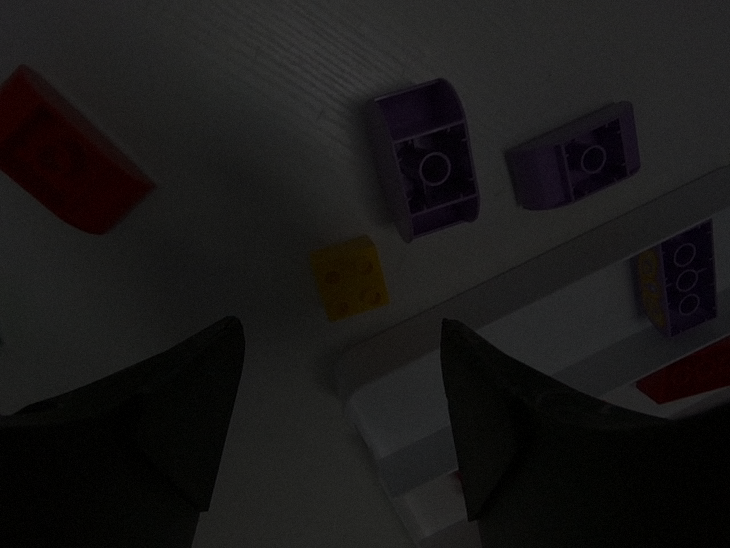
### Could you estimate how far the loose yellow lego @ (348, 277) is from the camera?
About 8.3 in from the camera.

